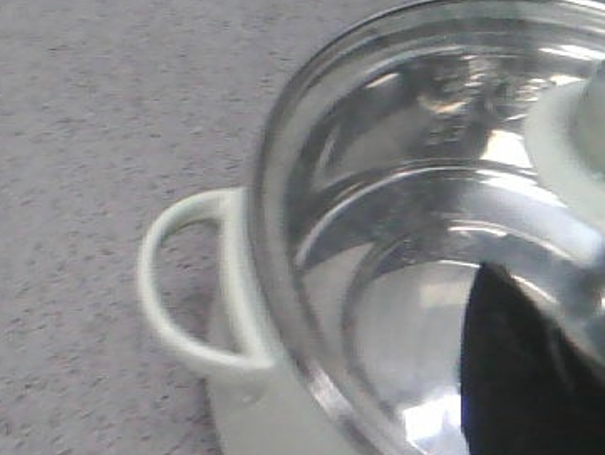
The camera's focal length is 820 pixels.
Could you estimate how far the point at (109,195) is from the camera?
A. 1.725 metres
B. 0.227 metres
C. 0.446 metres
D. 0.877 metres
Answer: C
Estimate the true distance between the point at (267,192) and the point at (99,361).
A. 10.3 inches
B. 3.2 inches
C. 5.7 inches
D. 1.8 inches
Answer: C
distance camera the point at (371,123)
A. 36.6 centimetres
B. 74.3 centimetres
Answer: A
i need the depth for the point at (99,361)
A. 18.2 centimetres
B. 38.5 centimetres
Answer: B
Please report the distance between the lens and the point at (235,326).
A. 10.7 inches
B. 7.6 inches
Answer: A
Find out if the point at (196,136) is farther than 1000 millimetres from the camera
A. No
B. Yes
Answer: A
